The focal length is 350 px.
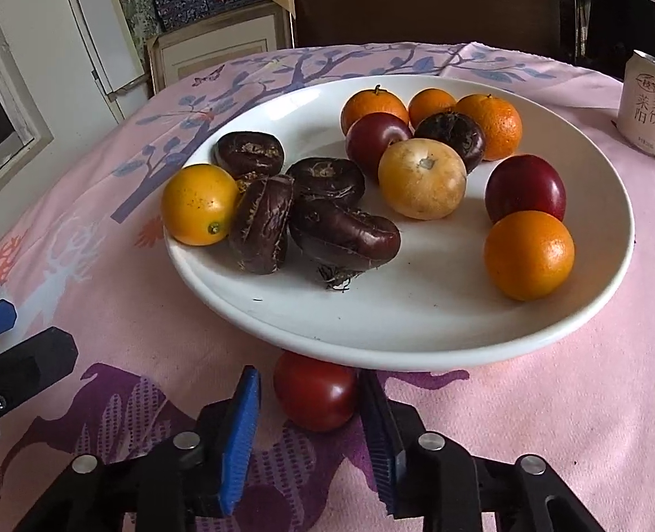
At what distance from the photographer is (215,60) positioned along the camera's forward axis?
1.054 metres

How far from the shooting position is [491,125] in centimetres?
17.5

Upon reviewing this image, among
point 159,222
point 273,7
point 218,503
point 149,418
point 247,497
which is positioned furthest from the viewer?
point 273,7

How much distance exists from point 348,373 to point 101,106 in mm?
1454

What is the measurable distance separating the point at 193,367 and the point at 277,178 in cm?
9.1

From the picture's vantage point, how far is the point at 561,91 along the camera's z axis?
290mm

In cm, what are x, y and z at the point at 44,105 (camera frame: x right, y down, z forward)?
(-98.4, -59.8, 82.4)

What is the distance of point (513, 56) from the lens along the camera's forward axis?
0.369 meters

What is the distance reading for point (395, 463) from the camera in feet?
0.232

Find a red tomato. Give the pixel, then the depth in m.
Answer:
(315, 398), 0.107 m

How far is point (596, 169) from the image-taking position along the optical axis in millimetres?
151

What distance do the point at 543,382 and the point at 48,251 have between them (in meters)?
0.358

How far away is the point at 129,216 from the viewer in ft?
0.799

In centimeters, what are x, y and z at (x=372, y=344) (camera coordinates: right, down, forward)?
(1.6, 2.8, 12.1)

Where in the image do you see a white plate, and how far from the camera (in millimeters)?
(421, 321), 133 millimeters

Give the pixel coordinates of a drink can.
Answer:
[650, 109]

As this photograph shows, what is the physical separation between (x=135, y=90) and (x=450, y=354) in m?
1.573

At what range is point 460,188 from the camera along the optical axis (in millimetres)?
153

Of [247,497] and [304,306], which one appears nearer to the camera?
[247,497]

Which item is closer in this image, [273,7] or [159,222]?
[159,222]
